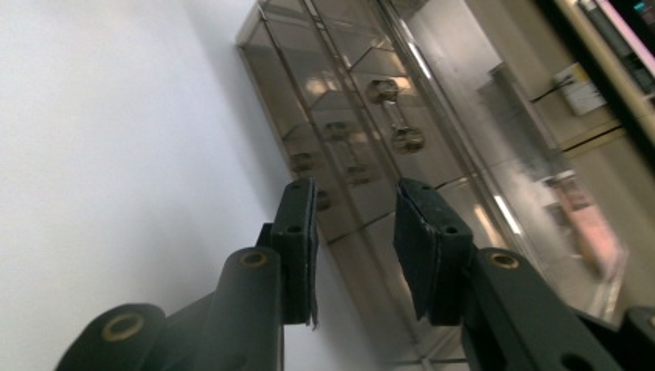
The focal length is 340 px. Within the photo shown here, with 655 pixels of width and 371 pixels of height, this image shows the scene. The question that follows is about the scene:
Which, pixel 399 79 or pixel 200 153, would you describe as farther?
pixel 200 153

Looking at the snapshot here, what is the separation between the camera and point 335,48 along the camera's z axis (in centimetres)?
17.0

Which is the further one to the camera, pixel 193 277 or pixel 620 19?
pixel 620 19

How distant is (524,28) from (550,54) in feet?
0.496

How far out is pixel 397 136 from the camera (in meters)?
0.152

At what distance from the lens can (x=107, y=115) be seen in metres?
0.161

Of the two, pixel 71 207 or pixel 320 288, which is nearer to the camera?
pixel 71 207

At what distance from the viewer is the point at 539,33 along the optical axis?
4.287 ft

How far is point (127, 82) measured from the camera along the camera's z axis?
0.174 meters

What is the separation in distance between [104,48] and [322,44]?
0.377ft

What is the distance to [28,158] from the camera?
0.447ft

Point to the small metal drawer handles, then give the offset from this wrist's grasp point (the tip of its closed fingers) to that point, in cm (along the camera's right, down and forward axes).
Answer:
(394, 116), offset (2.3, -4.0, 4.2)

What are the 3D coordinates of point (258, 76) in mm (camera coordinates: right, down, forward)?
(-44, -72, 219)

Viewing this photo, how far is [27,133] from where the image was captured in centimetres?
14.0

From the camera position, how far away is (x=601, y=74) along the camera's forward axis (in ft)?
3.926

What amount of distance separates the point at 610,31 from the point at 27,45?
75.98 inches

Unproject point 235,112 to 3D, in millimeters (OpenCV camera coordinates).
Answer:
(-56, -46, 206)

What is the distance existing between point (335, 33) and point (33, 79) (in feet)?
0.464
